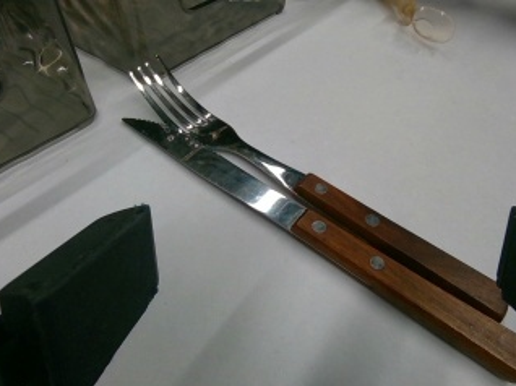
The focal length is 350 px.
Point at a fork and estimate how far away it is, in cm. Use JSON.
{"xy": [187, 117], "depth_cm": 18.9}
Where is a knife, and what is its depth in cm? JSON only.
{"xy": [473, 333], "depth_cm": 12.7}
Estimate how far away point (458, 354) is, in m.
0.132
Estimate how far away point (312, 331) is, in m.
0.130
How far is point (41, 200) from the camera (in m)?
0.148
